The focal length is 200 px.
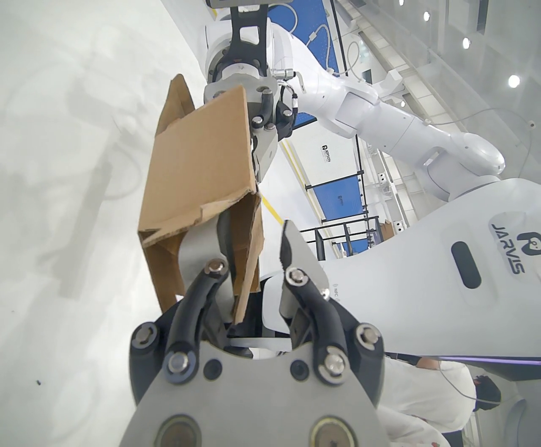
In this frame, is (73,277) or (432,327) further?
(432,327)

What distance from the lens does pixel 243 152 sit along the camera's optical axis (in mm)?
102

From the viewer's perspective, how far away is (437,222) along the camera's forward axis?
332mm

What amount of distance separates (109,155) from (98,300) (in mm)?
175

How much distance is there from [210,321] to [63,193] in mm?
228

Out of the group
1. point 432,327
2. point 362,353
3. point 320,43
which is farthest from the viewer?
point 320,43

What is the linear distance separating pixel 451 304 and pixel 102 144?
51.9 centimetres

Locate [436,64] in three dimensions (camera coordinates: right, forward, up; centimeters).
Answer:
(374.4, 384.1, 340.3)

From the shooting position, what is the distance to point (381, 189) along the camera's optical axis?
4605mm

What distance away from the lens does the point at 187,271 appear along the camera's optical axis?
9.9 centimetres

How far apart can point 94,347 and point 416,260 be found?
1.526ft

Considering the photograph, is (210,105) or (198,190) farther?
(210,105)

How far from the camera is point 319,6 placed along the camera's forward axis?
192.9 centimetres

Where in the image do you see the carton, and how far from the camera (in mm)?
[198, 169], 109 mm

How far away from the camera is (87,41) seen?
237 mm

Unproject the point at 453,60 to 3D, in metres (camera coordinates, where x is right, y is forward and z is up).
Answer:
(3.774, 3.455, 3.214)

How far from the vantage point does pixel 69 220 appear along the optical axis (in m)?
0.198

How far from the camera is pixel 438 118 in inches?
157.63
